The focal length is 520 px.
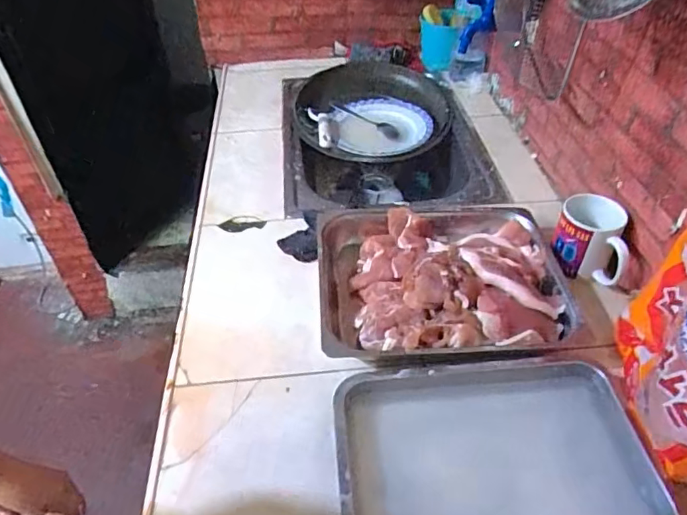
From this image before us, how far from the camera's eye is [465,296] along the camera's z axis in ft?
2.00

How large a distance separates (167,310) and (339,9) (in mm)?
1131

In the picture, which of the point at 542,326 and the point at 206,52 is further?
the point at 206,52

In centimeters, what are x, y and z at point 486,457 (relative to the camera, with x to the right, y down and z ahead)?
(14.8, 20.7, 53.1)

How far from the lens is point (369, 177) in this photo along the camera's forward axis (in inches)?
45.54

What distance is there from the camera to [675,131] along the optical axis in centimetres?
59.8

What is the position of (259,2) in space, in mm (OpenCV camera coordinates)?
(-193, -587, 1188)

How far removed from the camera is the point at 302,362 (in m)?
0.63

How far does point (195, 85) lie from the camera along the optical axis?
5.638 ft

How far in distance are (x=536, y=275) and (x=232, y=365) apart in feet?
1.39

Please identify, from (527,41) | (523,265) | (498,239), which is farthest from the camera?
(527,41)

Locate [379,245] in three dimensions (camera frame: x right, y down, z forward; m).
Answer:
(0.051, -0.017, 0.724)

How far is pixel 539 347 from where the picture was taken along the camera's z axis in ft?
1.92

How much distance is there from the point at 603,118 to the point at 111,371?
1.58 metres

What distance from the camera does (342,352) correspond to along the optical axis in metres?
0.58

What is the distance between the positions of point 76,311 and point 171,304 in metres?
0.33

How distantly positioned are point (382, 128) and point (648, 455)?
793mm

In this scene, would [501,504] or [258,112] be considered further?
[258,112]

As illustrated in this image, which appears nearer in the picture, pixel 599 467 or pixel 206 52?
pixel 599 467

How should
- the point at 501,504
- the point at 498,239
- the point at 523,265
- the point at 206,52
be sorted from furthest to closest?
the point at 206,52 > the point at 498,239 > the point at 523,265 > the point at 501,504

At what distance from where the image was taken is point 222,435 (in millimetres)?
573

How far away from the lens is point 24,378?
170.1 cm

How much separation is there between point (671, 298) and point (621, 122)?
302mm
